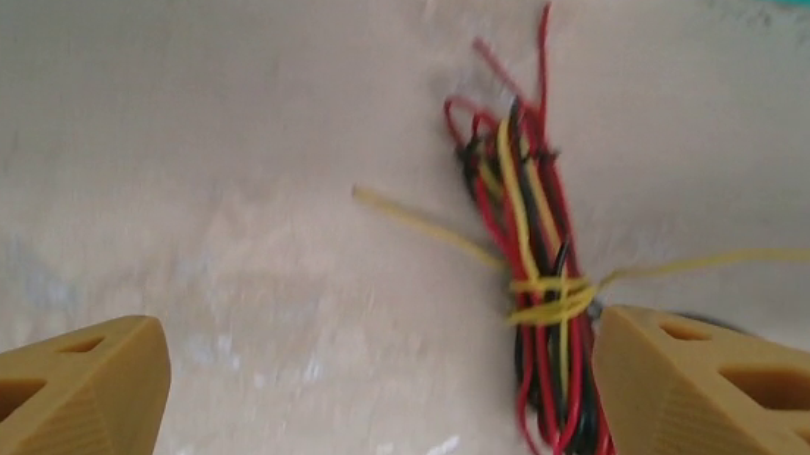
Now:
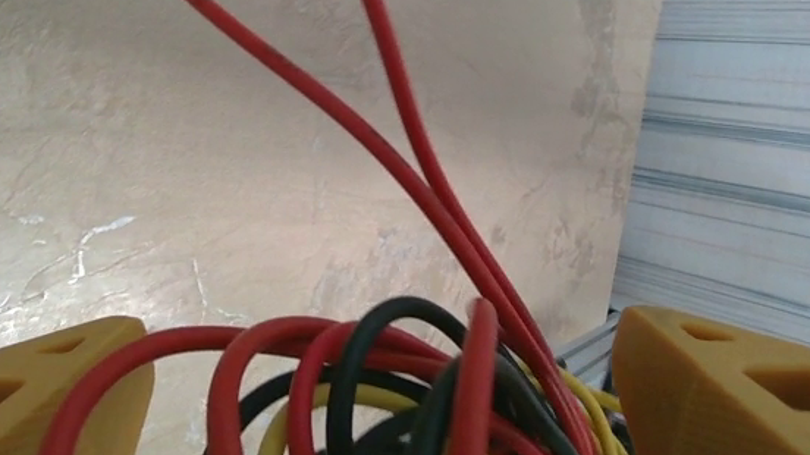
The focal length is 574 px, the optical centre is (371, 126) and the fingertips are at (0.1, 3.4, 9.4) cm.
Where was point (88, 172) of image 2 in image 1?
[418, 404]
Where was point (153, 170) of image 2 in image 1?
[466, 395]
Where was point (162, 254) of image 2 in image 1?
out of view
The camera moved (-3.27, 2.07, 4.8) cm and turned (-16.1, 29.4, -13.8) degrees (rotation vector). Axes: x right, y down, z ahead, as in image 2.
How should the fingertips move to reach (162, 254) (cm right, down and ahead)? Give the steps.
Same point in image 1: out of view, so can't triangulate
Estimated depth ≈ 21.7 cm
Right of the camera = (x - centre x) × depth / focal length = (162 - 371) × 21.7 / 574 = -7.9 cm
Down from the camera = (y - centre y) × depth / focal length = (254 - 126) × 21.7 / 574 = 4.8 cm
Offset = (right, down, depth) - fingertips = (-7.9, 4.8, 21.7) - (0.1, 3.4, 9.4) = (-8.0, 1.4, 12.3) cm
Between the fingers? no
